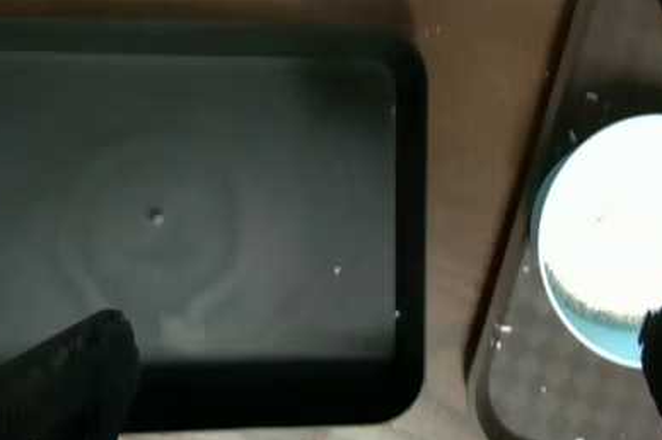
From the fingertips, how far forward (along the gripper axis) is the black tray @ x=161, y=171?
Around 178 mm forward.

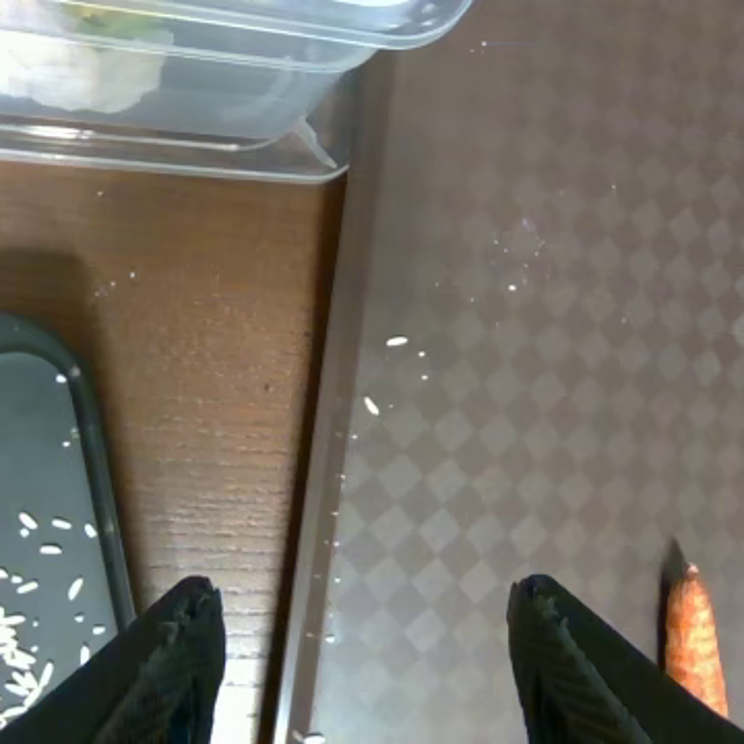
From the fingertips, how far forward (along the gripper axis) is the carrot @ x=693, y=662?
Around 103 mm forward.

